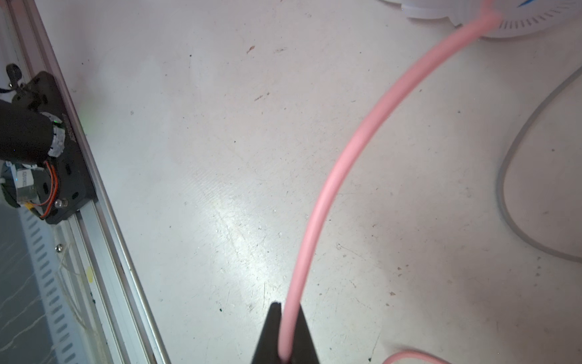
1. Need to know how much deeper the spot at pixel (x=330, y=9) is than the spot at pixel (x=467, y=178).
0.048 m
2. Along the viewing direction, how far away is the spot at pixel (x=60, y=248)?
0.260 m
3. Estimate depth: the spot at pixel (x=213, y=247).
0.229 m
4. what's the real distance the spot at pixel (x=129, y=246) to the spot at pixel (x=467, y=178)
0.346 m
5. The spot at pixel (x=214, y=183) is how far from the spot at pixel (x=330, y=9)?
0.211 m
